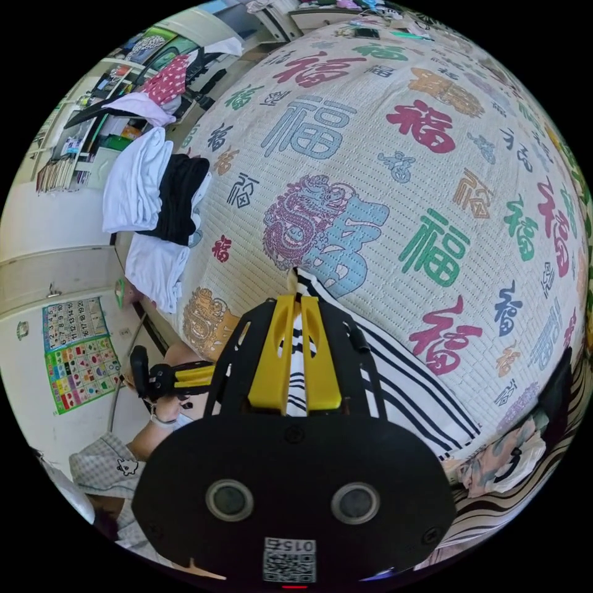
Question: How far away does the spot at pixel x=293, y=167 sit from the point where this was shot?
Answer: Approx. 8.2 in

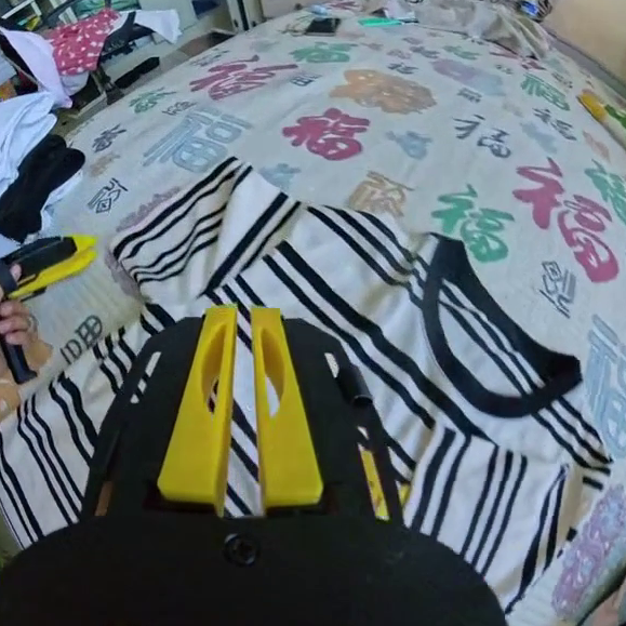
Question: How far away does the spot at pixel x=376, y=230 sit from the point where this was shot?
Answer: Approx. 10.8 in

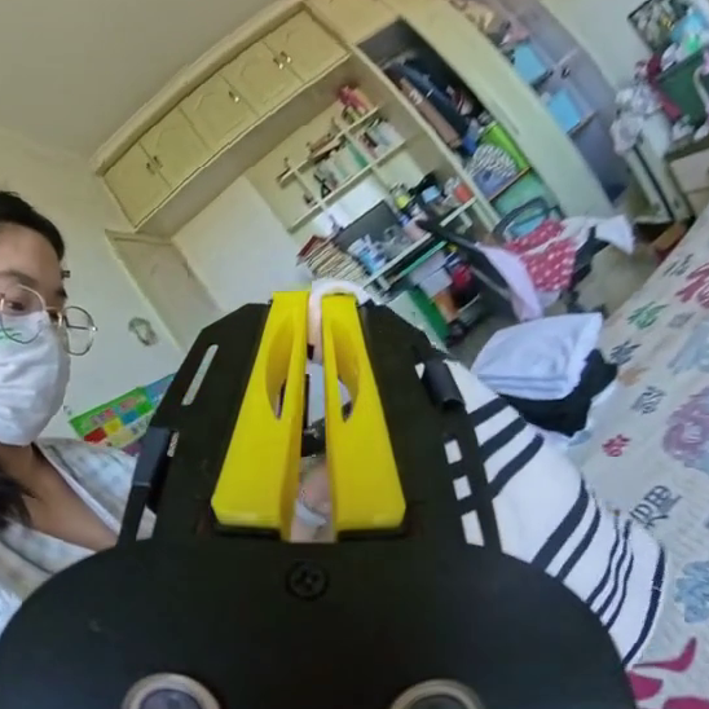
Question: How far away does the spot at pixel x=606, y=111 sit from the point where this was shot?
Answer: Approx. 68.1 in

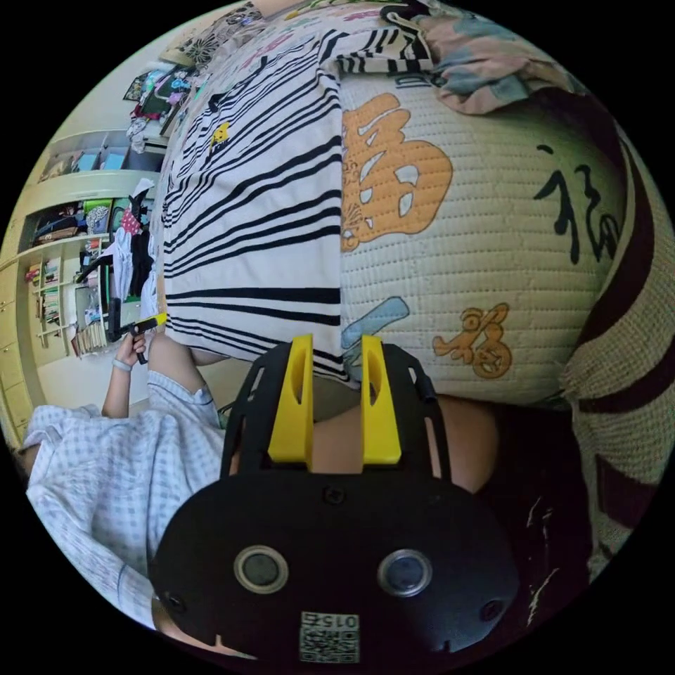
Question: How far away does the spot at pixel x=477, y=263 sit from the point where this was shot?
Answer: Approx. 3.8 in

